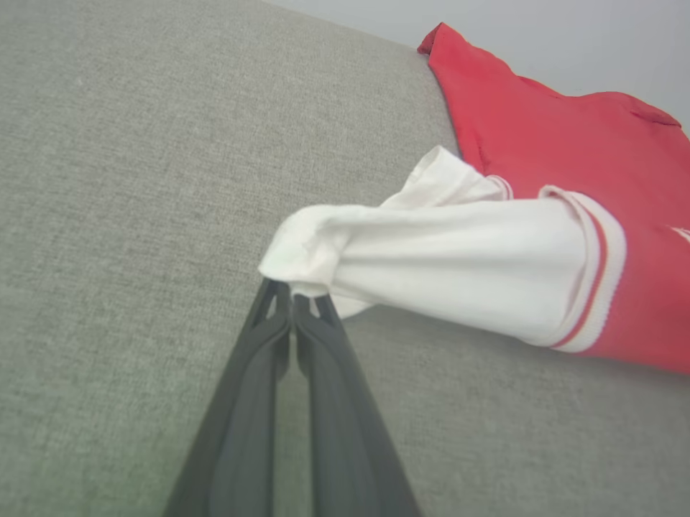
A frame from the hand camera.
- more distant of point [62, 336] / point [134, 240]: Point [134, 240].
- measured depth of point [417, 420]: 0.13 m.
- true distance point [274, 80] to point [563, 127]: 0.25 m.
